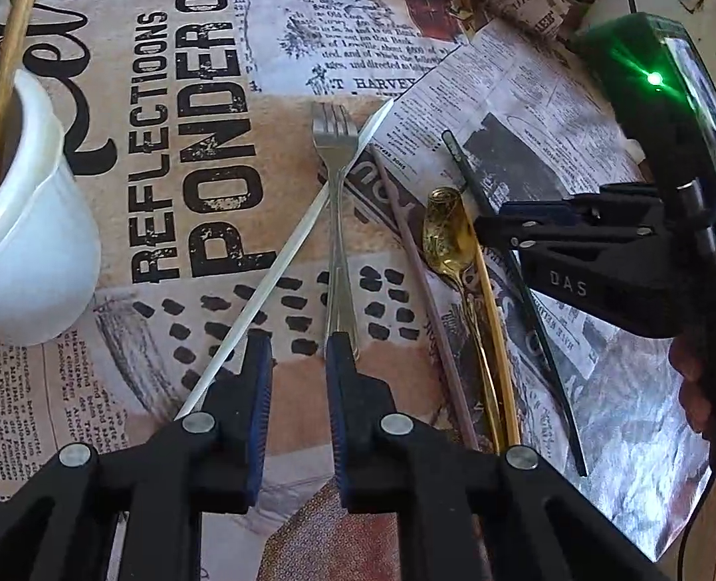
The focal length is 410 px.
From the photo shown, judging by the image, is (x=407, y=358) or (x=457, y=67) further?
(x=457, y=67)

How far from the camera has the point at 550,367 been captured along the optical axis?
0.721 ft

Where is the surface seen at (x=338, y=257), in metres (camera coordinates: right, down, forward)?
(-0.010, -0.016, 0.200)

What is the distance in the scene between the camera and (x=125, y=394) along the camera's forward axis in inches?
5.91

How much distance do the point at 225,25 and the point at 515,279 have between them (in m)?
0.26

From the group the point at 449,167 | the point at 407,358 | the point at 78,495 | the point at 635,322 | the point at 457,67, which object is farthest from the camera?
the point at 457,67

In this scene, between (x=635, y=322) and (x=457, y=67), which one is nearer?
(x=635, y=322)

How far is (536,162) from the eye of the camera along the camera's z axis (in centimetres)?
27.1

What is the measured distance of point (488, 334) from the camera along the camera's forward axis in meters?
0.21

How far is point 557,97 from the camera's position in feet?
1.05

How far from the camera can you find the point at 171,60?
0.21 meters

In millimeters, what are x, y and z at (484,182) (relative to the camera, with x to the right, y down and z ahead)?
(82, -66, 245)

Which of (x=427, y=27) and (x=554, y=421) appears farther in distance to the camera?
(x=427, y=27)

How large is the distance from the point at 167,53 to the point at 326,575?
307 mm

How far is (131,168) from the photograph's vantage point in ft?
0.59

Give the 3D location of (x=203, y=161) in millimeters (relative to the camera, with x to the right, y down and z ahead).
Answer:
(-80, -67, 194)

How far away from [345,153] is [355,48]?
10.5 centimetres

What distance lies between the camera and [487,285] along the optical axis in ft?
0.71

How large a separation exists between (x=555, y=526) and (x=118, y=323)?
0.573ft

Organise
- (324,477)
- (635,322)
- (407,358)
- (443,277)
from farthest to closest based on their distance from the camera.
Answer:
(443,277), (407,358), (324,477), (635,322)

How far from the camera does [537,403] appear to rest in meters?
0.21

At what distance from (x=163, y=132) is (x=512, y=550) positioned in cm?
23.0

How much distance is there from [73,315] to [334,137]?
0.526 feet
